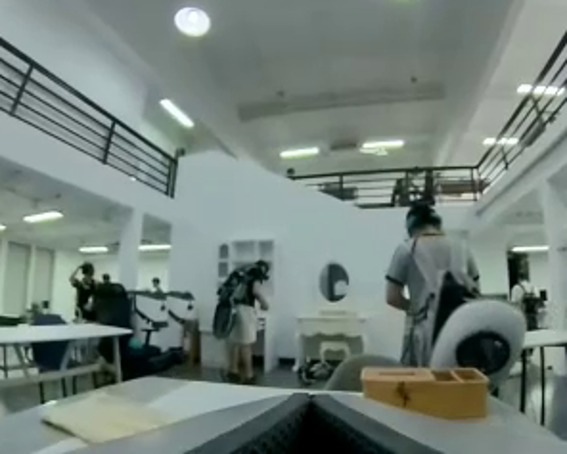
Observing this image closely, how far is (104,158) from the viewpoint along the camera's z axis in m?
4.031

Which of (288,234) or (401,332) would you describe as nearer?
(401,332)

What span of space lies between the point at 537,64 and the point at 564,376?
5424 millimetres

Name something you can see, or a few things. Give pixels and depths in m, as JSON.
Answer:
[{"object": "pants", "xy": [108, 418], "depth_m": 0.541}]

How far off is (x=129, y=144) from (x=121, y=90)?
106.2cm

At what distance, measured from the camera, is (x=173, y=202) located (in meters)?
5.350

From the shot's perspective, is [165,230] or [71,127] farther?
[165,230]

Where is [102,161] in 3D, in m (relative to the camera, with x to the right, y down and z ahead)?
(-2.727, -1.012, 4.029)

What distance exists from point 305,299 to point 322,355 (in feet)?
2.899

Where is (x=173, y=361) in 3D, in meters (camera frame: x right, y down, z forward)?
(-1.599, 1.888, 3.779)

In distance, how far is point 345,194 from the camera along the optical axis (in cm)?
651.9

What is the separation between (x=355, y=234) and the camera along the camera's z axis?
4.353m

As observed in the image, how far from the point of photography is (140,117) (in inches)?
195.24

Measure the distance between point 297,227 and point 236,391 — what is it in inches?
148.48

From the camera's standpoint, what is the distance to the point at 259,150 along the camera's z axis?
940.1 cm

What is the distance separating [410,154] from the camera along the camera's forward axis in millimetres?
8552

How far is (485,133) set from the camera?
6538mm

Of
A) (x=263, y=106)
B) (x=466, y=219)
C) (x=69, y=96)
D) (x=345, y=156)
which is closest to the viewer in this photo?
(x=69, y=96)
